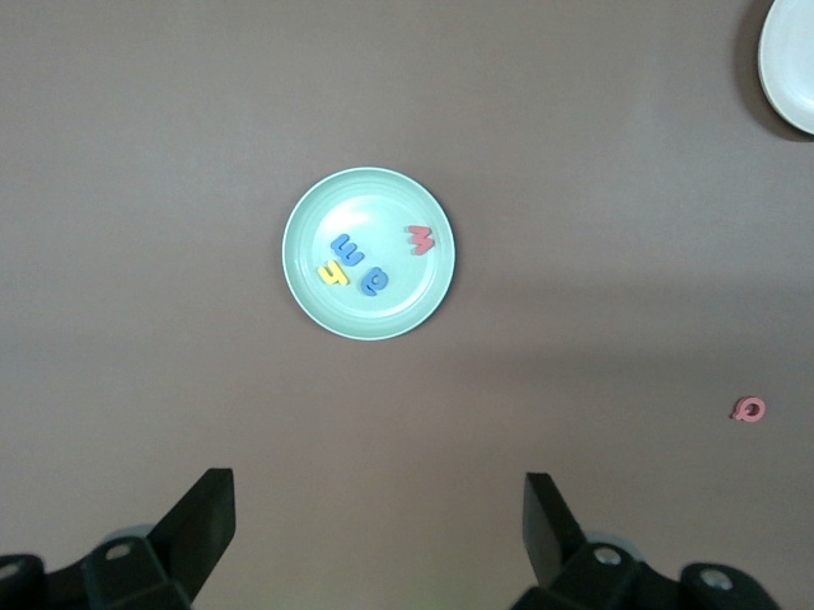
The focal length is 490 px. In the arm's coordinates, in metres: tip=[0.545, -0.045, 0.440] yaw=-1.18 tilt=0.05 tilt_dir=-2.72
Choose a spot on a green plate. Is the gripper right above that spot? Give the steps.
Green plate: pixel (369, 311)
Where the gripper would land: (402, 312)
Error right in the picture: about -0.039 m
Error up in the picture: about 0.001 m
Picture right, in the arm's axes = (cos(yaw), sin(yaw)) = (cos(-1.18), sin(-1.18)) = (0.381, -0.925)
Picture up, in the arm's axes = (-sin(yaw), cos(yaw)) = (0.925, 0.381)
Move = error right * picture right + error up * picture up = -0.039 * (0.381, -0.925) + 0.001 * (0.925, 0.381) = (-0.014, 0.036) m
Target = tip + move = (0.545, -0.045) + (-0.014, 0.036) = (0.531, -0.009) m
Distance to move = sqrt((-0.014)^2 + 0.036^2) = 0.039 m
Lined up (within 0.02 m)? 0.039 >= 0.02, so no
